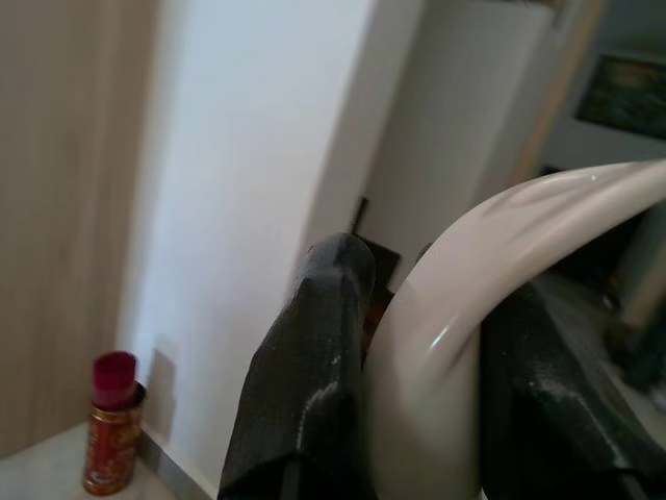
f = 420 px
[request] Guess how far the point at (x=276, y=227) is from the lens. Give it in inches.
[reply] ~28.4 in
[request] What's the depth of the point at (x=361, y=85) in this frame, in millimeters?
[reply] ~639 mm
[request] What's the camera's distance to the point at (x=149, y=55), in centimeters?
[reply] ~84.2 cm
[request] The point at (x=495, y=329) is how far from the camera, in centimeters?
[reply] ~6.1 cm
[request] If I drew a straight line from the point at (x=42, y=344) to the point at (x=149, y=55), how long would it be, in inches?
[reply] ~25.1 in
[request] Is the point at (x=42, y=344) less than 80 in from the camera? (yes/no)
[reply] yes
